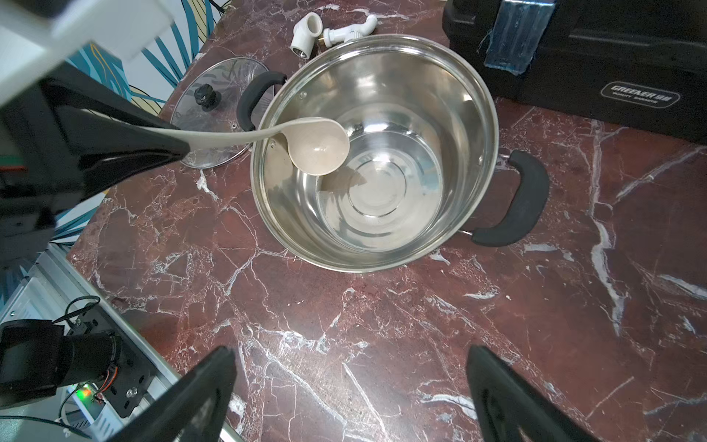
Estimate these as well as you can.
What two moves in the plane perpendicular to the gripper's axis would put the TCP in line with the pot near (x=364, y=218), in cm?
Right 2.3 cm and down 7.4 cm.
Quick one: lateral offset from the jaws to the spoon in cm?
Left 4.3 cm.
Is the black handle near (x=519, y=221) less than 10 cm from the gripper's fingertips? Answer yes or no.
No.
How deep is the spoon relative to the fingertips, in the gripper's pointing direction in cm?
28.5 cm.
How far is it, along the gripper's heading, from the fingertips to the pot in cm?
25.9 cm.
